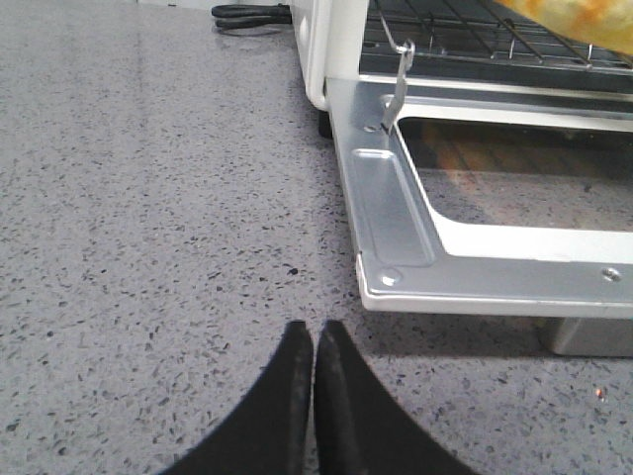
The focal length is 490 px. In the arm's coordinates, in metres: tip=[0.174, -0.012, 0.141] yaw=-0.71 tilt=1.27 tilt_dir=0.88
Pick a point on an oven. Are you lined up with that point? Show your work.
Oven: pixel (478, 227)
Spot straight below the gripper: (314, 445)
Gap right in the picture ≈ 0.060 m
Gap up in the picture ≈ 0.069 m
Picture right, in the arm's axes = (cos(yaw), sin(yaw)) = (cos(-0.71), sin(-0.71)) = (0.758, -0.652)
Picture up, in the arm's axes = (-sin(yaw), cos(yaw)) = (0.652, 0.758)
Move = gap right × picture right + gap up × picture up = 0.060 × (0.758, -0.652) + 0.069 × (0.652, 0.758) = (0.090, 0.013) m
New position = tip + move = (0.174, -0.012) + (0.090, 0.013) = (0.264, 0.001) m
Length of the move = √(0.090² + 0.013²) = 0.091 m
Lined up (within 0.02 m)? 0.091 ≥ 0.02, so no
